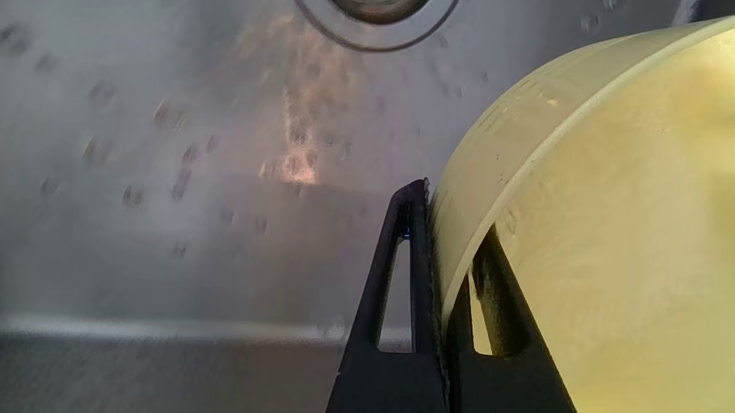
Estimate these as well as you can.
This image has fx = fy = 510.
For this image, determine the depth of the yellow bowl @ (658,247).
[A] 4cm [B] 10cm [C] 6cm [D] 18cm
D
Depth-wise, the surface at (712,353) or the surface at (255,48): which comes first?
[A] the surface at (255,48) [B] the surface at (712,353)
B
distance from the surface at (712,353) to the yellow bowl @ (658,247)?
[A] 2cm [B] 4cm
B
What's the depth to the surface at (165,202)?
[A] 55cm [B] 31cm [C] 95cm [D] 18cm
B
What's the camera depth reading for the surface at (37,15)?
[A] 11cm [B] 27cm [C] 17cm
B
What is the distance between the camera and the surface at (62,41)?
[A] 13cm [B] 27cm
B
